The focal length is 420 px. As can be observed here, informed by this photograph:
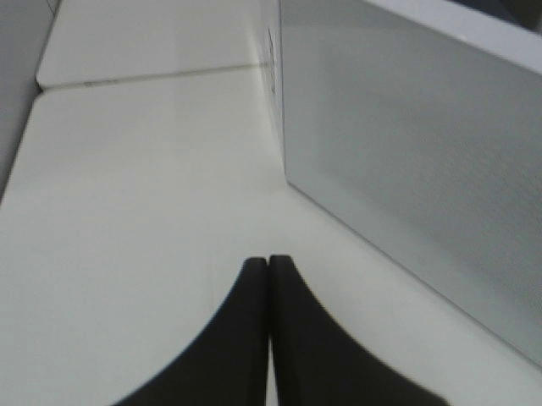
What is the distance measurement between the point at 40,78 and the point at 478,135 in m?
0.650

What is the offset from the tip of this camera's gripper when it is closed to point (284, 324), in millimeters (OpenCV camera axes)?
(3, -4, -37)

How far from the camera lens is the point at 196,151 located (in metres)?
0.550

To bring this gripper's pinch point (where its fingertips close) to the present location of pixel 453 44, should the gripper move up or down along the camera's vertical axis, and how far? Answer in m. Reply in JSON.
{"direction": "up", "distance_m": 0.113}

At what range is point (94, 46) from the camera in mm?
714

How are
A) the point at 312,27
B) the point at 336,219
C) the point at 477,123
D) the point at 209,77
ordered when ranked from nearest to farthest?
the point at 477,123
the point at 312,27
the point at 336,219
the point at 209,77

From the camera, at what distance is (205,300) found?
0.421 metres

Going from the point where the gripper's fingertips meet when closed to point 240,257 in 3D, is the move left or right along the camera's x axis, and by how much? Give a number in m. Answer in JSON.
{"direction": "left", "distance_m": 0.031}

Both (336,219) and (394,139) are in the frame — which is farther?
(336,219)

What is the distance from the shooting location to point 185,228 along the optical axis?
47.7 cm

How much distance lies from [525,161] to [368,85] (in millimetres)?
116

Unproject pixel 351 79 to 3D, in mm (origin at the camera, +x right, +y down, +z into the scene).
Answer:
(63, -81, 324)

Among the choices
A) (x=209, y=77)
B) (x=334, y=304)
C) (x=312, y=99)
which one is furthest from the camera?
(x=209, y=77)

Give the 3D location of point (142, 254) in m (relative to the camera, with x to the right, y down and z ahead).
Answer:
(-0.139, 0.076, 0.460)

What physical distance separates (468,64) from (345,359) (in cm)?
22.5

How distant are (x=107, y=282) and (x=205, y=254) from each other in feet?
0.342

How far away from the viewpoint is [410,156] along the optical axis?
0.326 metres

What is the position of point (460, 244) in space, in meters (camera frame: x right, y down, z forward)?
(0.156, 0.049, 0.344)

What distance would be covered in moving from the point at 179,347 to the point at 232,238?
0.123 m

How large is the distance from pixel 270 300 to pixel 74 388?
14.38 inches

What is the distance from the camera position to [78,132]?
0.588m

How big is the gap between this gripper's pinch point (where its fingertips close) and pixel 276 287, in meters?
0.024

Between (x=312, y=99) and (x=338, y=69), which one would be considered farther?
(x=312, y=99)

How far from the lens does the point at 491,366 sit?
365 mm

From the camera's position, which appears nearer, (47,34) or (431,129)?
(431,129)

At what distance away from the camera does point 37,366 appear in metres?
0.392

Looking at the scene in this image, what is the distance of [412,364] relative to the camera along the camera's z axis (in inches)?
14.59
